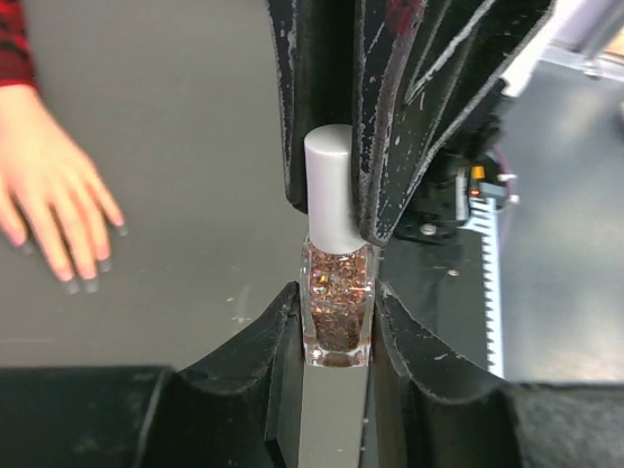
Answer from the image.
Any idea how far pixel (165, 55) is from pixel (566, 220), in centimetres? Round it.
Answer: About 51 cm.
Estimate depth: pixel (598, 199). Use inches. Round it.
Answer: About 21 in.
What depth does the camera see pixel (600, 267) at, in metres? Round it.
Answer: About 0.48 m.
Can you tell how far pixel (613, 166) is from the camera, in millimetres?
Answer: About 556 mm.
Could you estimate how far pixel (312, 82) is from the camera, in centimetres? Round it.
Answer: About 10 cm.
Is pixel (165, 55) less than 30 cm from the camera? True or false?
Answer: False.
